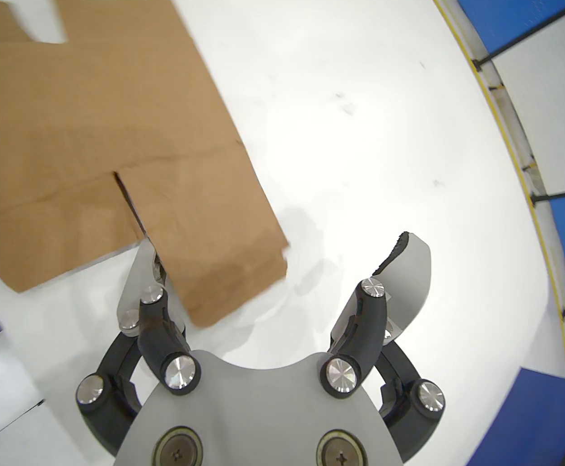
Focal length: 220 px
what is distance of the carton at 107,128 to the camera
No need to be exact. -> 12 centimetres
Tell me if the spot at 371,335 is nearer to the camera than 10 centimetres. -> yes
What distance is the spot at 488,354 from the camera at? No need to be exact. -> 26 centimetres
Which sits further from the lens, the spot at 451,27 or the spot at 143,226? -> the spot at 451,27
Give me the range from the camera to the spot at 468,391. No need to be exact. -> 23 centimetres
For this image, determine the depth of the spot at 339,292. No need to be exact. -> 18 centimetres
